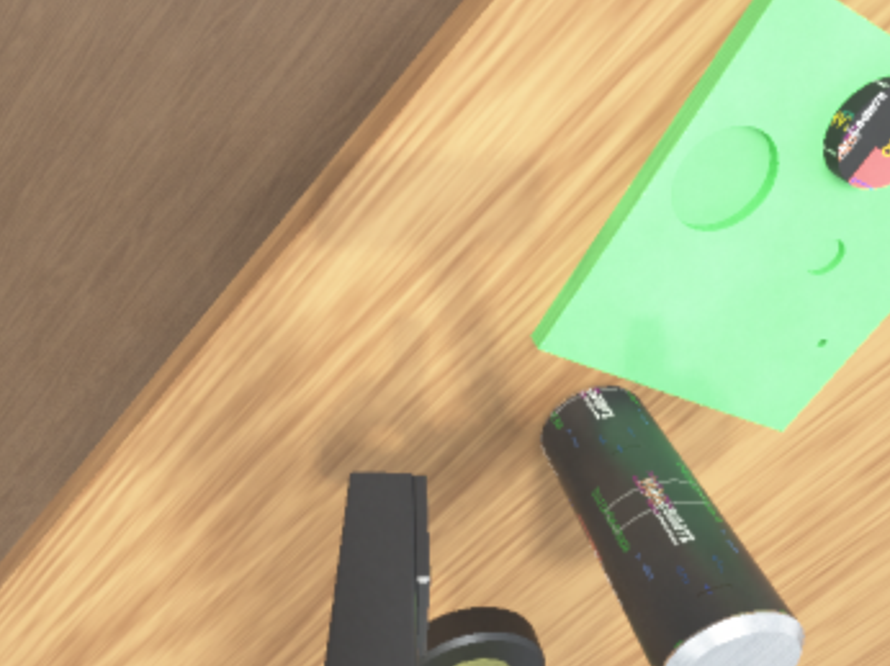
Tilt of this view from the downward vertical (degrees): 37
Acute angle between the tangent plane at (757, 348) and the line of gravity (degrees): 90
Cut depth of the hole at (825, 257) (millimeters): 4
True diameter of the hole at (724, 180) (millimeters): 45
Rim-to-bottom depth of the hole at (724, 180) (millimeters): 6
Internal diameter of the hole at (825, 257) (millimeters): 18
